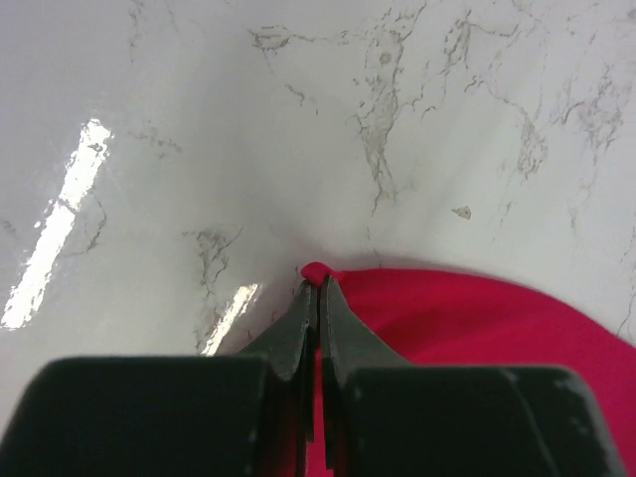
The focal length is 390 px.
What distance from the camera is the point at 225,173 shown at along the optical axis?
0.451ft

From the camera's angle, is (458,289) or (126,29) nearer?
(126,29)

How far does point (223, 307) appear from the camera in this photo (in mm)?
155

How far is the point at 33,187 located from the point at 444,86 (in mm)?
150

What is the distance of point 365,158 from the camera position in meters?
0.154

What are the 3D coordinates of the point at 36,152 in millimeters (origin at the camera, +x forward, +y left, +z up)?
(116, 87, 26)

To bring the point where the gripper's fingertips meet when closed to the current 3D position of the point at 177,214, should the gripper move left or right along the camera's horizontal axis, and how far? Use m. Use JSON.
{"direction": "left", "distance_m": 0.050}

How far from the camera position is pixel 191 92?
0.410ft

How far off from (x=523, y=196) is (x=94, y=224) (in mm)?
185

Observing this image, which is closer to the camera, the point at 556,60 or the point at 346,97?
the point at 346,97

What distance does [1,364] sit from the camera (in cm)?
13.3

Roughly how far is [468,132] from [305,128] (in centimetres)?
7.3

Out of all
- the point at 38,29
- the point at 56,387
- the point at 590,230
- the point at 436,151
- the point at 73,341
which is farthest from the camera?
the point at 590,230

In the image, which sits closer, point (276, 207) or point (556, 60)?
point (276, 207)

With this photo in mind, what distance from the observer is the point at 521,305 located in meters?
0.216

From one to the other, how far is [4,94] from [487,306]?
0.217 meters

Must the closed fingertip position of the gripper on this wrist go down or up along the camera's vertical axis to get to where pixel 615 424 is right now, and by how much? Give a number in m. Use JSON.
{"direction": "down", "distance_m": 0.126}

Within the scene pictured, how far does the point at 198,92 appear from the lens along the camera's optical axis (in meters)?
0.126

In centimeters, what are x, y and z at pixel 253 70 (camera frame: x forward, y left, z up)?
(12.9, 2.3, 5.7)

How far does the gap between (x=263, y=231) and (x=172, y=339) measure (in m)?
0.056

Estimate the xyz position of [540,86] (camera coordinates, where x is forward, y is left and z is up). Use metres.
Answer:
(0.171, -0.096, 0.068)

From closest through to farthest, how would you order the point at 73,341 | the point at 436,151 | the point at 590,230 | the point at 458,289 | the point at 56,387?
the point at 56,387 < the point at 73,341 < the point at 436,151 < the point at 458,289 < the point at 590,230

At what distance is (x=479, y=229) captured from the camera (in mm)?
187

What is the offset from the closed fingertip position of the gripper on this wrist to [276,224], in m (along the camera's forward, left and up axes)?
(0.001, 0.016, 0.025)

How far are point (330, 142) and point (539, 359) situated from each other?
19.8 centimetres

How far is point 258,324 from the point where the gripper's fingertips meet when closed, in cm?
3.4

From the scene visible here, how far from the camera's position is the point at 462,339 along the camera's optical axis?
209 millimetres
